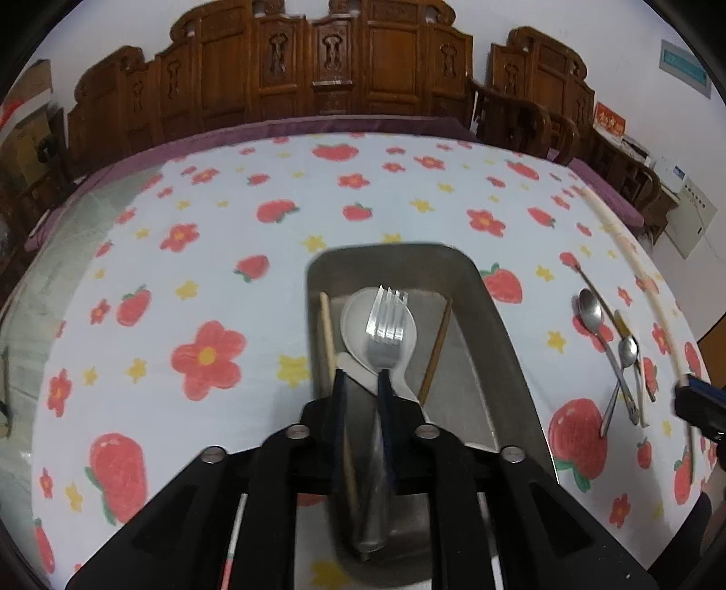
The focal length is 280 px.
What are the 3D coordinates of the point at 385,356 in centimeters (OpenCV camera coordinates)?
(1.6, 3.3, 18.6)

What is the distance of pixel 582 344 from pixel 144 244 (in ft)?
1.734

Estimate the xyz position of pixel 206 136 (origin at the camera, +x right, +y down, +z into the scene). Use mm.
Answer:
(-624, -688, 827)

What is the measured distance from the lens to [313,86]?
842 millimetres

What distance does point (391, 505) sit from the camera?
14.2cm

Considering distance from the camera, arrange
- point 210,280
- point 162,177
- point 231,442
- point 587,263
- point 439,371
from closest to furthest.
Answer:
point 231,442, point 439,371, point 210,280, point 587,263, point 162,177

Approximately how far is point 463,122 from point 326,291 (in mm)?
1182

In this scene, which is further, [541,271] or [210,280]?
[541,271]

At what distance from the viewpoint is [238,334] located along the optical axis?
0.211m

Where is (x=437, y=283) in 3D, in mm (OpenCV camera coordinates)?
(64, -21, 230)

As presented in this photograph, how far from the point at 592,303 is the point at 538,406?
0.141m

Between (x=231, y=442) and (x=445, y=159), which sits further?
(x=445, y=159)

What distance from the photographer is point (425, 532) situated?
0.429ft

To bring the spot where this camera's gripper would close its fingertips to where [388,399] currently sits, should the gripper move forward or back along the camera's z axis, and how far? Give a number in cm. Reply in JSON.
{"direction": "back", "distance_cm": 3.2}

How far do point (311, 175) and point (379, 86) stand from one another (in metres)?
0.874

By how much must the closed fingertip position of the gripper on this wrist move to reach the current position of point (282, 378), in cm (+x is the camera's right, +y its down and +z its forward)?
(-5.8, 1.6, 6.1)

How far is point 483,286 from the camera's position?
0.594ft

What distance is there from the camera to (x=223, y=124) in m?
0.878

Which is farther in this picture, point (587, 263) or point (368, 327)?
point (587, 263)

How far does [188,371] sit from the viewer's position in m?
0.188

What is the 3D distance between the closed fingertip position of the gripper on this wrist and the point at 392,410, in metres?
0.039

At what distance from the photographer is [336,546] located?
0.125 meters

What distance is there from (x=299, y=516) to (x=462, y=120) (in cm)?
134.7

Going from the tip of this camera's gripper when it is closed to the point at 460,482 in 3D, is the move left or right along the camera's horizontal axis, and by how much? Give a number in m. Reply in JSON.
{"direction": "right", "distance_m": 0.025}

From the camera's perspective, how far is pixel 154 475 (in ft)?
0.440

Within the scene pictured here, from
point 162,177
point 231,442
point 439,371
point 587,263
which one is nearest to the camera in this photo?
point 231,442

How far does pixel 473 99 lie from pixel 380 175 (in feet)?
3.110
